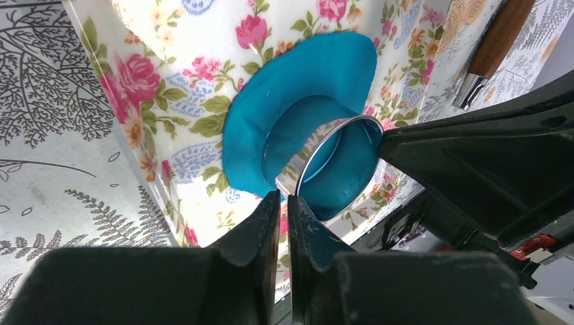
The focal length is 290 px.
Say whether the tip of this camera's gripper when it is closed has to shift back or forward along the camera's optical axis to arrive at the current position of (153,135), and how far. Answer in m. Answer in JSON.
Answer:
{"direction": "back", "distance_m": 0.023}

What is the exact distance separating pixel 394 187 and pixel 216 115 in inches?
8.82

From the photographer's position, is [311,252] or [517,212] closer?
[311,252]

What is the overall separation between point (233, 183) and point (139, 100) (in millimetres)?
71

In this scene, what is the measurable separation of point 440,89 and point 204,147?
0.249 m

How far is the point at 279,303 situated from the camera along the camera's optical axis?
0.313 m

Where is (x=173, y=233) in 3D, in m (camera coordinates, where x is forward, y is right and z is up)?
(0.144, -0.057, -0.034)

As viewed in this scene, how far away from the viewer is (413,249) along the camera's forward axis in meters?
0.531

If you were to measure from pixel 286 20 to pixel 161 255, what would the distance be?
0.131 meters

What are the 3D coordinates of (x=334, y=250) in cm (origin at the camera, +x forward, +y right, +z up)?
(7.8, 1.2, -2.3)

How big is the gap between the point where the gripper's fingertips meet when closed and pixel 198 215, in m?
0.055

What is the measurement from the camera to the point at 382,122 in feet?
0.803

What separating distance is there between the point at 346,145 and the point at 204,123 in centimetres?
9.5

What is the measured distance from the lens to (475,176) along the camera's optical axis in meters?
0.156

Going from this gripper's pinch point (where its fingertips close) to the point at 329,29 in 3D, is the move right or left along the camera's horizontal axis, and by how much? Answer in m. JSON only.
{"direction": "right", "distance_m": 0.024}

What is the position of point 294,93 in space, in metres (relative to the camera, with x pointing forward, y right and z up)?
(0.159, 0.003, 0.039)

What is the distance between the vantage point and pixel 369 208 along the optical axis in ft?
0.996

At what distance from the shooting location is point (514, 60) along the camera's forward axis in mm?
380

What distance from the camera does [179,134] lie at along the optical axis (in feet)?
0.440

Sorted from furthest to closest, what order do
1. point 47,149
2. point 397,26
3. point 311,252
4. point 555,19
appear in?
point 555,19, point 397,26, point 47,149, point 311,252

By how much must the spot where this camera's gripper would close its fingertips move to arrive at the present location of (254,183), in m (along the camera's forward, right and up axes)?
(0.031, -0.019, 0.008)

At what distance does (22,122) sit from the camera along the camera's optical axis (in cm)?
9.9

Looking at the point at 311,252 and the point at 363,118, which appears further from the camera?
the point at 363,118

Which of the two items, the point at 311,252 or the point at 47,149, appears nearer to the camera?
the point at 311,252

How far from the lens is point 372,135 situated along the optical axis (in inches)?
6.94

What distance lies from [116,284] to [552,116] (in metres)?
0.176

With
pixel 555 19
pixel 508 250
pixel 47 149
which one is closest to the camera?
pixel 47 149
